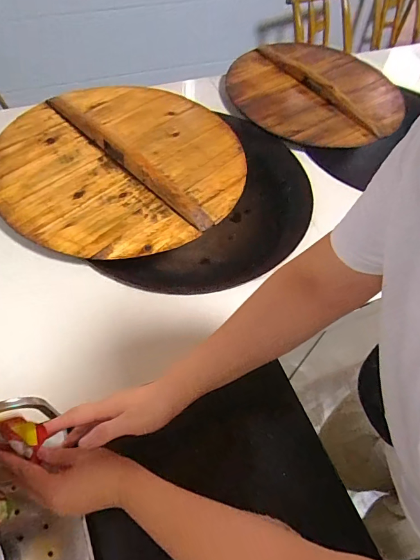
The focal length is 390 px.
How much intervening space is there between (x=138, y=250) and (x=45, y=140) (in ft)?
1.262

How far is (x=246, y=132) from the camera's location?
0.972 m

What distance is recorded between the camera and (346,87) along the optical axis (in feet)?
3.484

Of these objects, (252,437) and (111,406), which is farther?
(252,437)

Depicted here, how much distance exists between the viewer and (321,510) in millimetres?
552

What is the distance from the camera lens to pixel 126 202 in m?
0.791

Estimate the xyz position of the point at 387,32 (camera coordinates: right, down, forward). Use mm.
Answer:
(964, -1345, 2097)

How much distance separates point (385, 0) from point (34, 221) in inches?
87.81

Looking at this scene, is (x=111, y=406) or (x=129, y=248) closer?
(x=111, y=406)

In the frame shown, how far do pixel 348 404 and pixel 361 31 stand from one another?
210.9 centimetres

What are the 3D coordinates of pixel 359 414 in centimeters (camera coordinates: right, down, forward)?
(26.9, 24.2, 69.5)

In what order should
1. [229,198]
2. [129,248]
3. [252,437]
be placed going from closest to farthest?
1. [252,437]
2. [129,248]
3. [229,198]

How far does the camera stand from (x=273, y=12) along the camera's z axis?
2289mm

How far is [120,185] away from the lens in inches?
31.90

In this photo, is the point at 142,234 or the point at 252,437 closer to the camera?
the point at 252,437

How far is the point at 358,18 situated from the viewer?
6.593ft

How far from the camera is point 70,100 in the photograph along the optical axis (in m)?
0.945

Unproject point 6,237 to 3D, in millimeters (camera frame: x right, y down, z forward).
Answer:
(-400, -84, 757)

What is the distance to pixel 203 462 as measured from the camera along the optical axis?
2.027ft

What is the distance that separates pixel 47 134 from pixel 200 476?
78.9cm

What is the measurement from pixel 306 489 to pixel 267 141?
2.519 feet

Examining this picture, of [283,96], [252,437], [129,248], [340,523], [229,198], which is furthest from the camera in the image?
[283,96]

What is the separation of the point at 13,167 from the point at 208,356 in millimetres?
640
